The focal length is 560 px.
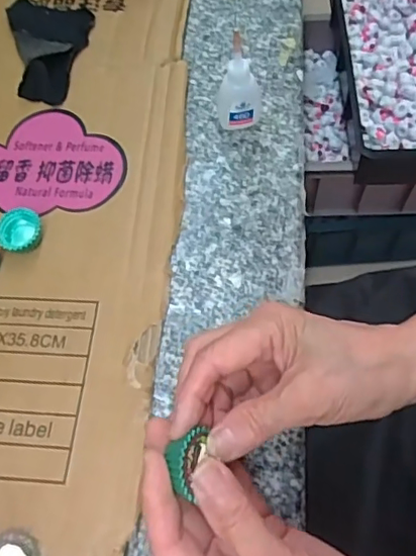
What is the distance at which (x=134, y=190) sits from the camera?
0.421m

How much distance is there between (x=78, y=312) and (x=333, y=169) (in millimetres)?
628

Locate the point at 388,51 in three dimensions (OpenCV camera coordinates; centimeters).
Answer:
(29.7, -37.2, 89.2)

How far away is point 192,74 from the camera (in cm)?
47.8

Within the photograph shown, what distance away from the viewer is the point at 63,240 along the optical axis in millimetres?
411

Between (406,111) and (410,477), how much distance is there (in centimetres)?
57.9

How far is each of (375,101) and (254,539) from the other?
732 mm

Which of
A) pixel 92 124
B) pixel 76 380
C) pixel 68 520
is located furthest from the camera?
pixel 92 124

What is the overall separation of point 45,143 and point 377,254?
84.0 centimetres

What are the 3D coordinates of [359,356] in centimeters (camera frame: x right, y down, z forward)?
(7.5, 3.8, 28.6)

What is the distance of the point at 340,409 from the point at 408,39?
82.0cm

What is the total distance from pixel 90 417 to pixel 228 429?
107 mm

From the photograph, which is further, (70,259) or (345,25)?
(345,25)

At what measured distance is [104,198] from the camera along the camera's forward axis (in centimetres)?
42.1

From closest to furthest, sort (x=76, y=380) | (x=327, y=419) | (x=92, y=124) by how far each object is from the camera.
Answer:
(x=327, y=419)
(x=76, y=380)
(x=92, y=124)

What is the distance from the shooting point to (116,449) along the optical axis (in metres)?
0.348

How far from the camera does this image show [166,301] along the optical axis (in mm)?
386

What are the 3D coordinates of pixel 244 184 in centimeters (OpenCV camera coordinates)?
(2.8, -7.2, 42.8)

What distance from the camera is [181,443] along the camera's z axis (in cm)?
28.8

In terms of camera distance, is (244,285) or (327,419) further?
(244,285)

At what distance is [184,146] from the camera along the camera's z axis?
0.441 metres

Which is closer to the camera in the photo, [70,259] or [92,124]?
[70,259]

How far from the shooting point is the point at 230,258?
0.403 m
